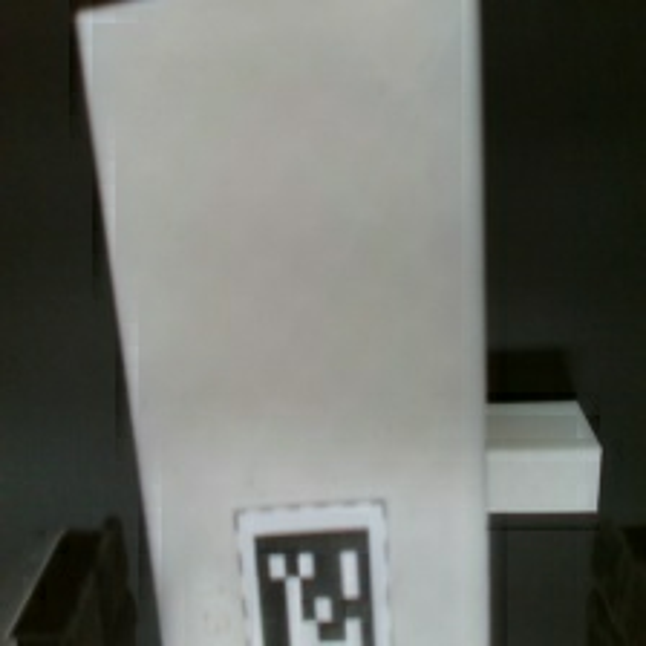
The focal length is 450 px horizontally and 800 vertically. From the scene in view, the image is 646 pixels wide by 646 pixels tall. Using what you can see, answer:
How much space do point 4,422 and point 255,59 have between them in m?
0.296

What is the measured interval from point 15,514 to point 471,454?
32.5cm

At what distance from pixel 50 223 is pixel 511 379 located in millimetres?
260

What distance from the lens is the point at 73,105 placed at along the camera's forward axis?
241mm

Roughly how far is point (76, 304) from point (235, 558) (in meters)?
0.228

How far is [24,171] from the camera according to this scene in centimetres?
25.0

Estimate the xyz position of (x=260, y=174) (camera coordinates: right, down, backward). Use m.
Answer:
(-0.010, -0.012, -0.066)

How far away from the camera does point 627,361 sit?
24.4 cm

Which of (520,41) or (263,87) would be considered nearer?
(263,87)

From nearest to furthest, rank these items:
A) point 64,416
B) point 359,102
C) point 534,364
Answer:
point 359,102 → point 534,364 → point 64,416

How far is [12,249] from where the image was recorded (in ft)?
0.851

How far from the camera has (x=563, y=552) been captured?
0.269m

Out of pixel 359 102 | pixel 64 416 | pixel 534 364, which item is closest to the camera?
pixel 359 102

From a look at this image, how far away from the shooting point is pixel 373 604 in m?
0.076

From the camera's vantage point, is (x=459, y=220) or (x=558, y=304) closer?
(x=459, y=220)

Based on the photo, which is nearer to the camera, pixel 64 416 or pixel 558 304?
pixel 558 304

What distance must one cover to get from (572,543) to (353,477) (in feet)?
0.811

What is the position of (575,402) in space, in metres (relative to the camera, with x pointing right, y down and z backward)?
(0.135, 0.026, -0.249)

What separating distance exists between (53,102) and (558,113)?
25.8 centimetres

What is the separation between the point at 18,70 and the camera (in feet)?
0.784

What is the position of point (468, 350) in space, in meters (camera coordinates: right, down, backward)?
(0.021, 0.003, -0.067)

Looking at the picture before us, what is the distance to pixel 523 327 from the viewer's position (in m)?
0.245

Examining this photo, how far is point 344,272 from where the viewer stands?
6.7 cm
